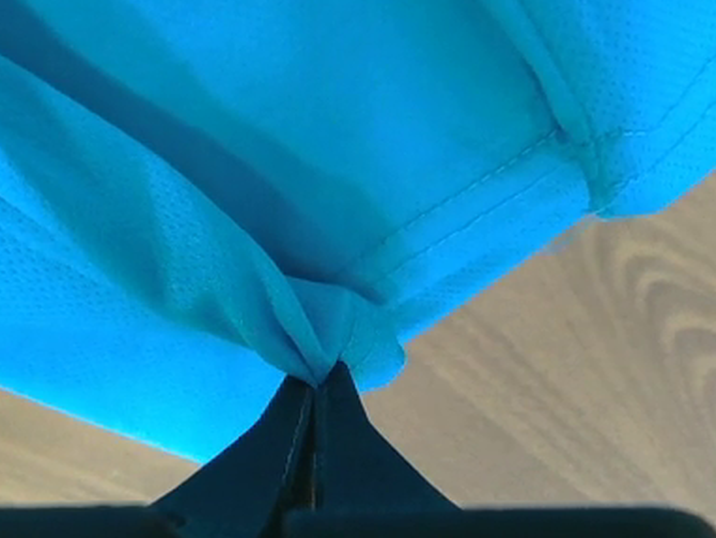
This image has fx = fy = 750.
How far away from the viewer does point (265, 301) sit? 0.138 meters
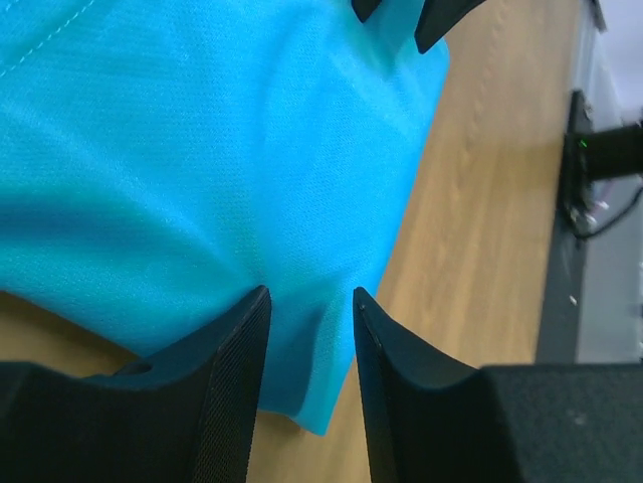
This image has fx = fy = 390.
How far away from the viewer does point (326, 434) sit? 0.180 meters
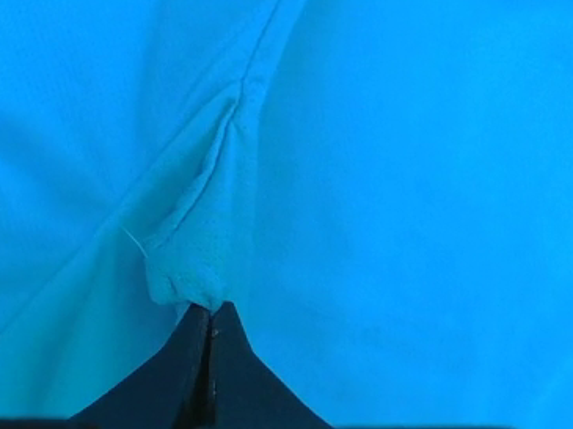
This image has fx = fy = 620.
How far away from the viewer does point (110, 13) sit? 0.164 meters
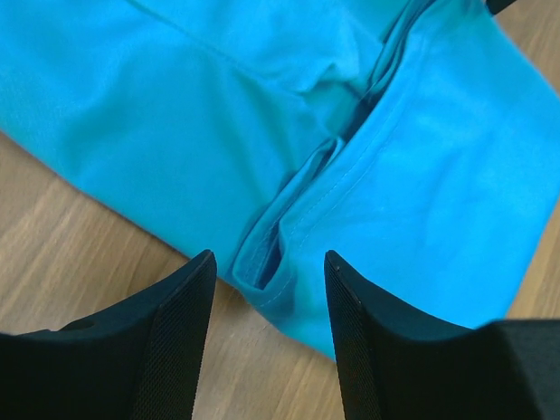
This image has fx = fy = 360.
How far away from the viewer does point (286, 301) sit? 0.181 meters
